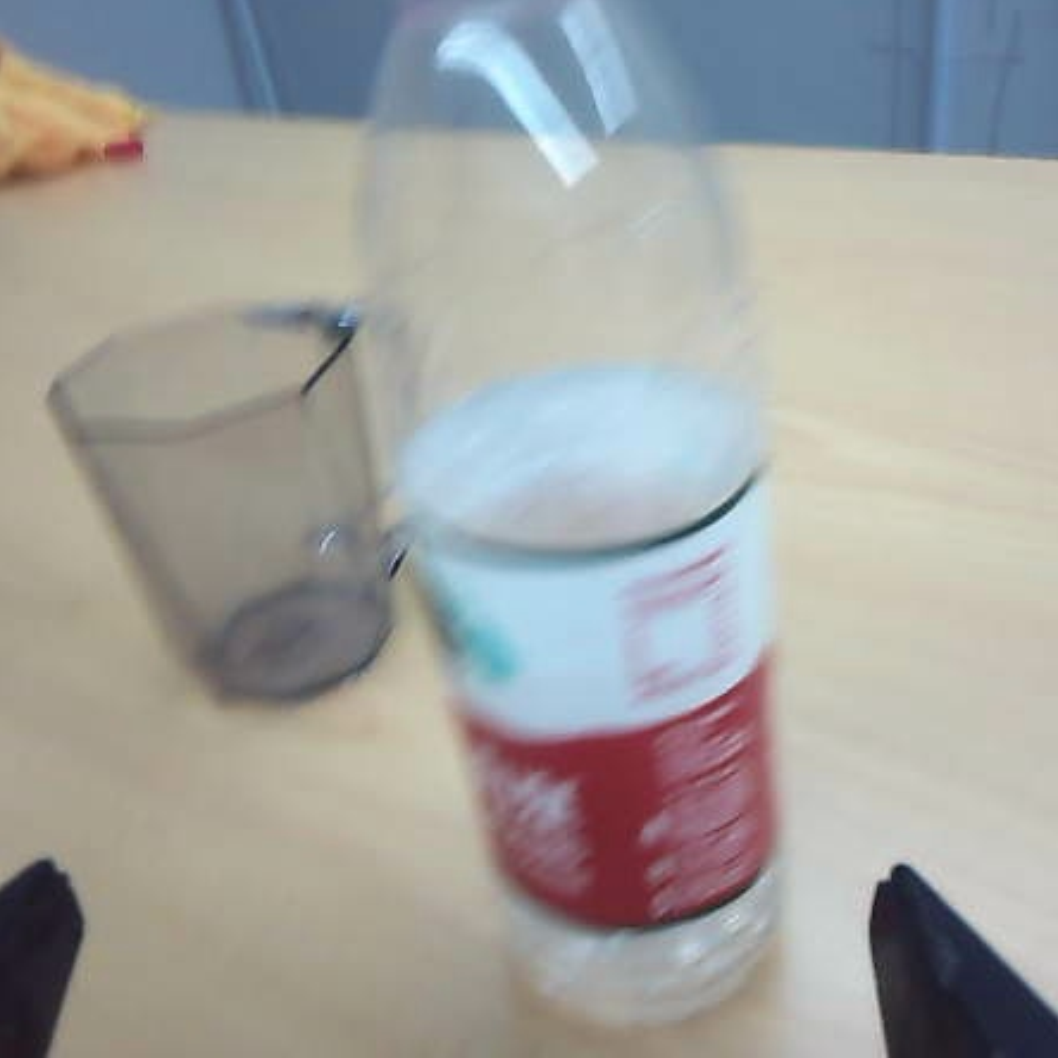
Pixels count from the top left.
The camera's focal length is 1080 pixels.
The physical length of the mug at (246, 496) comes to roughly 11.7 cm.
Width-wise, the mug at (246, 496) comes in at 7.0 cm.
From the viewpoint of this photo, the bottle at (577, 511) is 16.3 cm away.
